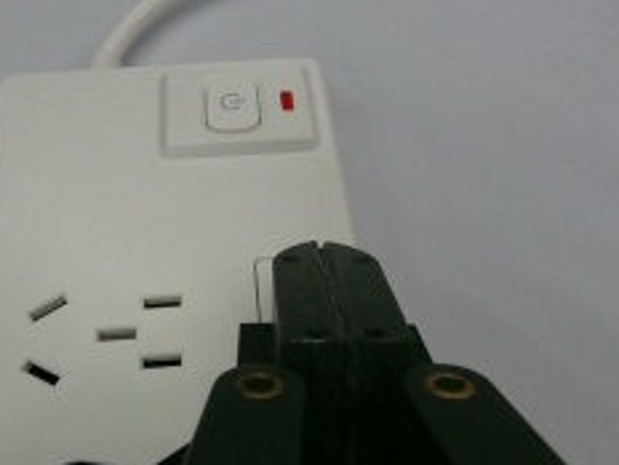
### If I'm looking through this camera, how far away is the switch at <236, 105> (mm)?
Approx. 142 mm

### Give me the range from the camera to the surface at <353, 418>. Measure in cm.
Approx. 7.0 cm

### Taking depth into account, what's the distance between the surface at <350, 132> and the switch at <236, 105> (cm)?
Approx. 4.5 cm

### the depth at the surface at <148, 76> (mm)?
Approx. 149 mm

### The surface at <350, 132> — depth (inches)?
Approx. 6.9 in

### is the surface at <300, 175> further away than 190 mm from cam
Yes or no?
No

